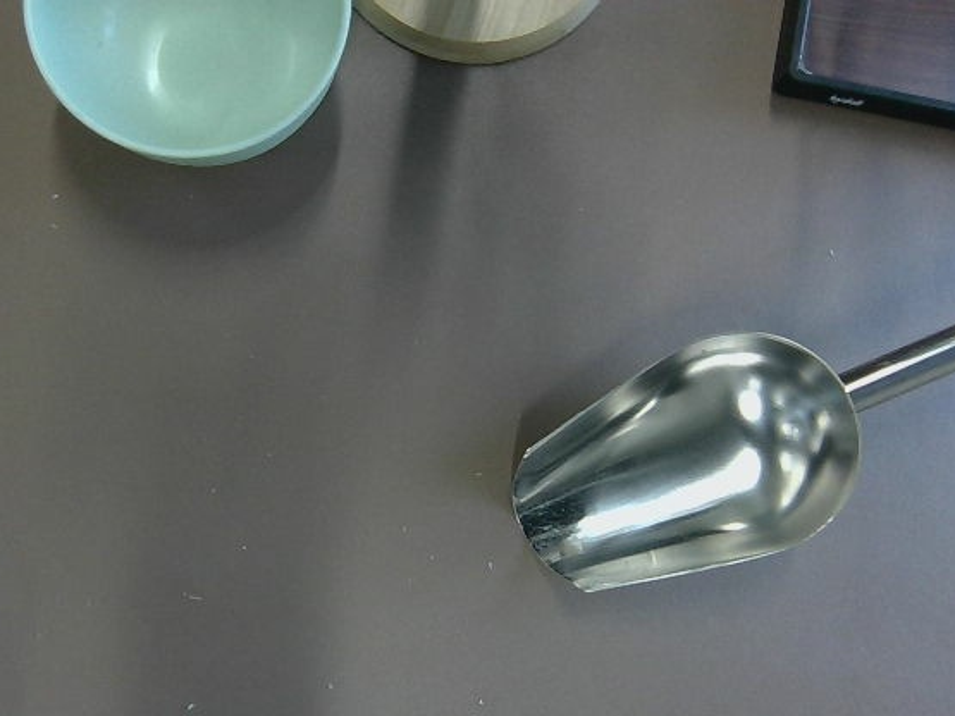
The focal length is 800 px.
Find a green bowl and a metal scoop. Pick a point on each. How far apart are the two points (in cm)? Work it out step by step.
Green bowl: at (186, 69), depth ≈ 37.9 cm
Metal scoop: at (689, 455), depth ≈ 36.8 cm
Difference in the image plane ≈ 29.9 cm
Depth difference = 37.9 - 36.8 = 1.1 cm
Distance = √(difference in the image plane² + depth difference²) = √(29.9² + 1.1²) = 29.9 cm
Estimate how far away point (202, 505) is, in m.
0.376
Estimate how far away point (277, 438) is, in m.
0.379
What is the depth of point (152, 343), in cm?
38.0
